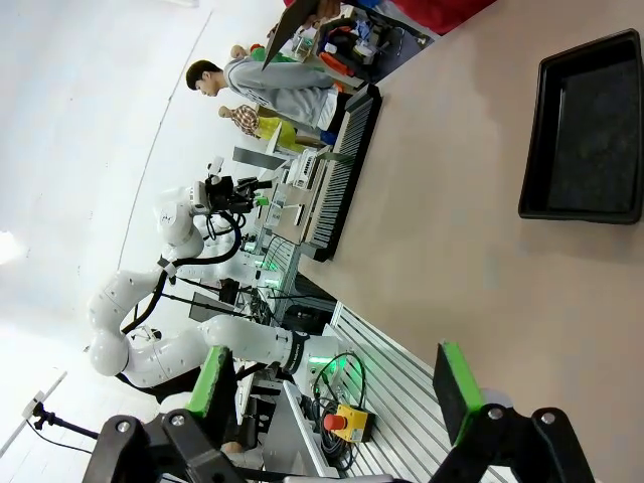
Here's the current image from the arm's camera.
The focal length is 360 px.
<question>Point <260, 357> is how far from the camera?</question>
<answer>Roughly 97.7 centimetres.</answer>
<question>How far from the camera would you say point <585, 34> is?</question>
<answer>Roughly 28.2 centimetres.</answer>
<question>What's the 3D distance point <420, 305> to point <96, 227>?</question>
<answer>Roughly 513.2 centimetres.</answer>
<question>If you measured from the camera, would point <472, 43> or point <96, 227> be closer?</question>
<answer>Point <472, 43>.</answer>
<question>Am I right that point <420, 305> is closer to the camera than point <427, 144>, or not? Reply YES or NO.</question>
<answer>YES.</answer>
